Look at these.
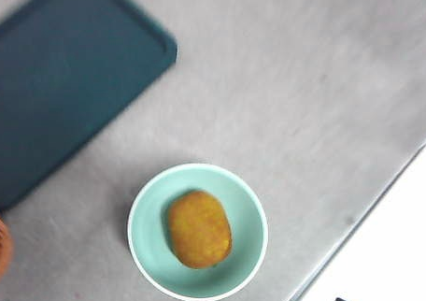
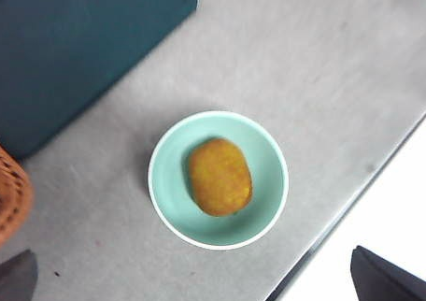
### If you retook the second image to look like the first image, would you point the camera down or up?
up

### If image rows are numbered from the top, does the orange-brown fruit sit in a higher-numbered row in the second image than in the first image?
no

